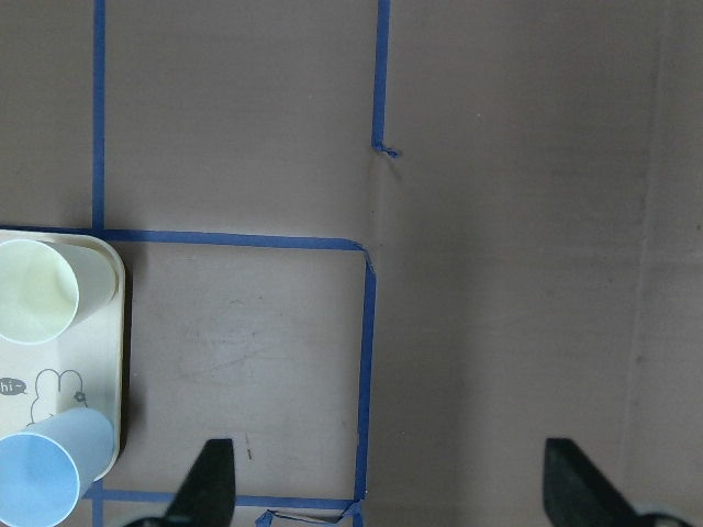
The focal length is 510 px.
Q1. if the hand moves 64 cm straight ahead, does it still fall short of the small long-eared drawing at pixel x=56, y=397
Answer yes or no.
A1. No.

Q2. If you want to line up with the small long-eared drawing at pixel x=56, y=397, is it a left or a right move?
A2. left

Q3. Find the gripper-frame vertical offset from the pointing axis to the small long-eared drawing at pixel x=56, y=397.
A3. 9.5 cm down.

